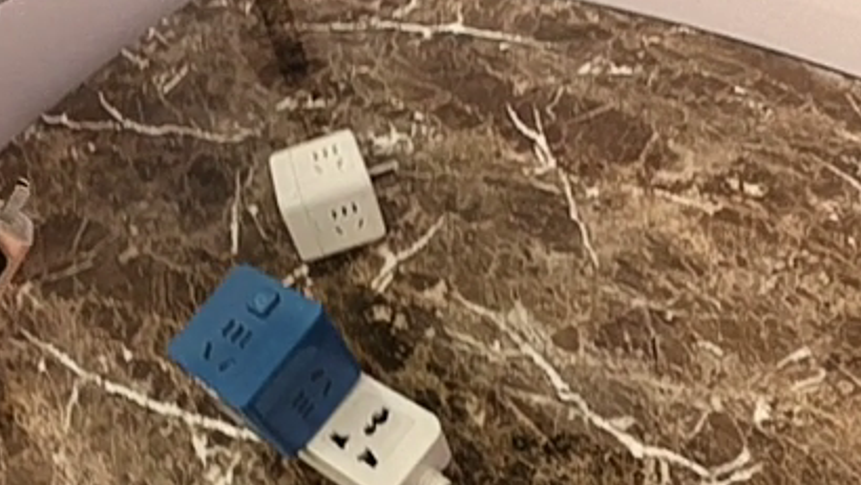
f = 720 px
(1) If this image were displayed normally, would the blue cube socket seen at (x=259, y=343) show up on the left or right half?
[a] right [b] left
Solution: b
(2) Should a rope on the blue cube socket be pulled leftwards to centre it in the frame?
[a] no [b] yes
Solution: a
